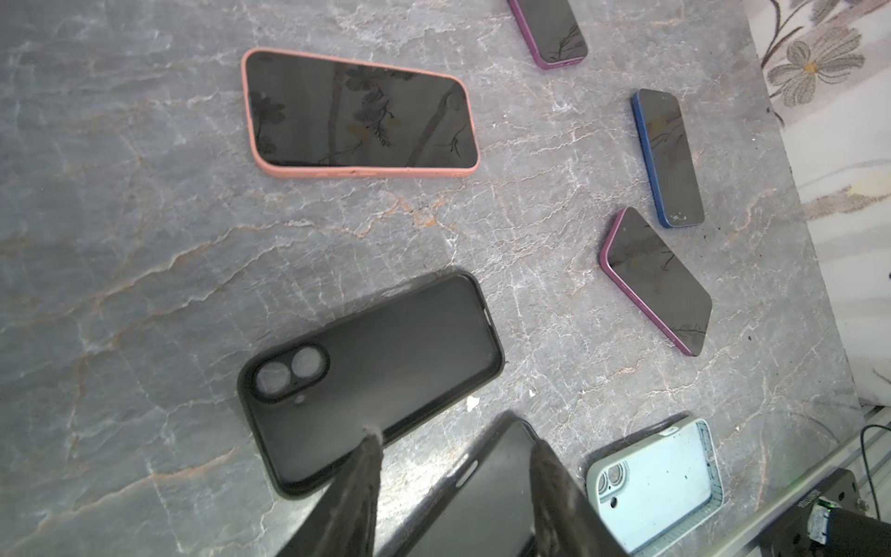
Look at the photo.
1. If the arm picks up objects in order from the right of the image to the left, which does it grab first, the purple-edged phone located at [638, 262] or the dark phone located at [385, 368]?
The purple-edged phone.
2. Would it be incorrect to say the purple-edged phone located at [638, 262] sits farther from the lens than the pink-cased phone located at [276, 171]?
No.
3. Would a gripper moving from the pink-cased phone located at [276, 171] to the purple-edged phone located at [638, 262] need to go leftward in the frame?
No.
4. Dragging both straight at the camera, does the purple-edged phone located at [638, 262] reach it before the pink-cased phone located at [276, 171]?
No.
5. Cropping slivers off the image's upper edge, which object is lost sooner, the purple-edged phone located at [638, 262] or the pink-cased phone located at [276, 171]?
The pink-cased phone.
